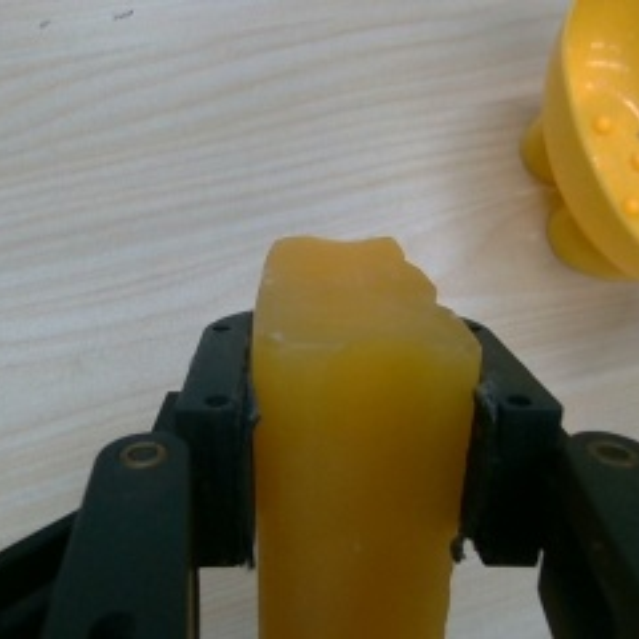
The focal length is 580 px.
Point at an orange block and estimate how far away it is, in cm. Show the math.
Location: (358, 440)
Edge pixels: (254, 437), (469, 437)
Size in the image = 469 - 254 = 215 px
Real size ≈ 3.0 cm
Depth = focal length × real size / size in the image = 580 × 3.0 / 215 = 8.1 cm
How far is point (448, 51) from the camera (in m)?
0.25
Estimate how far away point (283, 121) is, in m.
0.23
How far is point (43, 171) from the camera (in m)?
0.22
